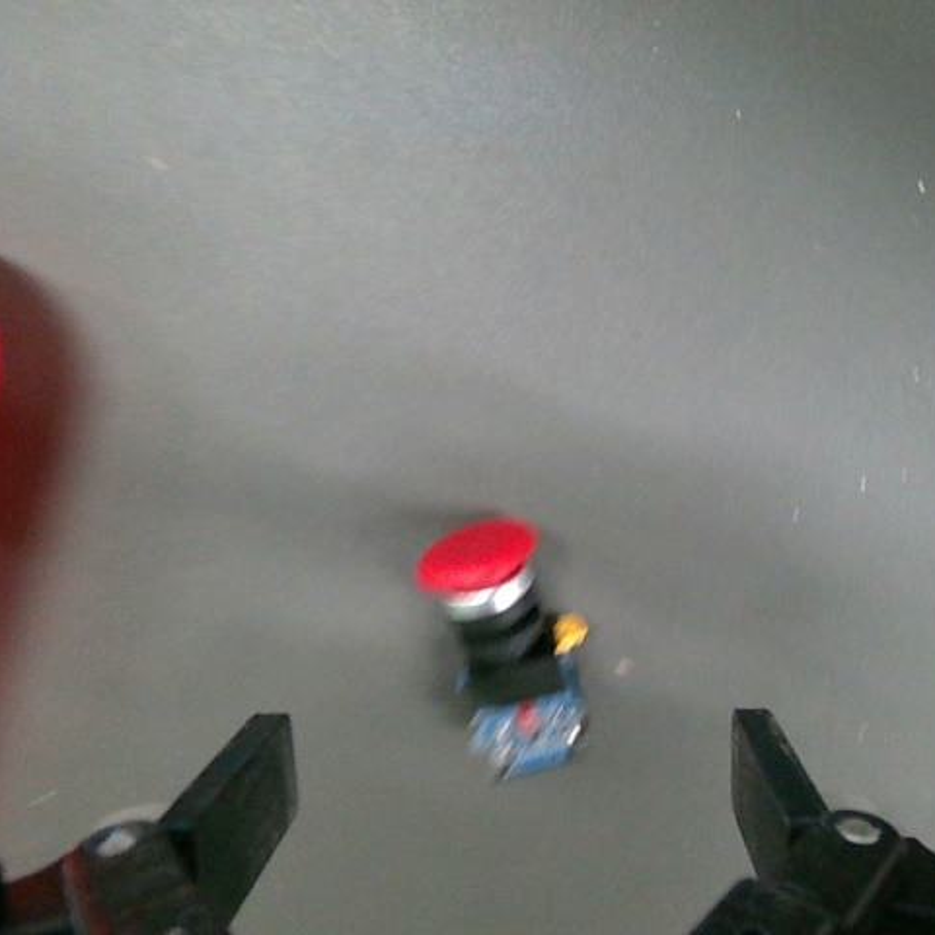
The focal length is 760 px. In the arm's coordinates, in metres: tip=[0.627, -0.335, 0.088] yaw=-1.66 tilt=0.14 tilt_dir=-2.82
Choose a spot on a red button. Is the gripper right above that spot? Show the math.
Red button: pixel (501, 643)
Going straight down, the gripper lands at: (516, 627)
Gap right in the picture ~ -0.005 m
Gap up in the picture ~ -0.004 m
Picture right, in the arm's axes = (cos(yaw), sin(yaw)) = (cos(-1.66), sin(-1.66)) = (-0.089, -0.996)
Picture up, in the arm's axes = (-sin(yaw), cos(yaw)) = (0.996, -0.089)
Move = gap right * picture right + gap up * picture up = -0.005 * (-0.089, -0.996) + (-0.004) * (0.996, -0.089) = (-0.004, 0.005) m
Goal = tip + move = (0.627, -0.335) + (-0.004, 0.005) = (0.623, -0.330) m
Distance to move = sqrt((-0.004)**2 + 0.005**2) = 0.006 m
Lined up (within 0.02 m)? 0.006 < 0.02, so yes
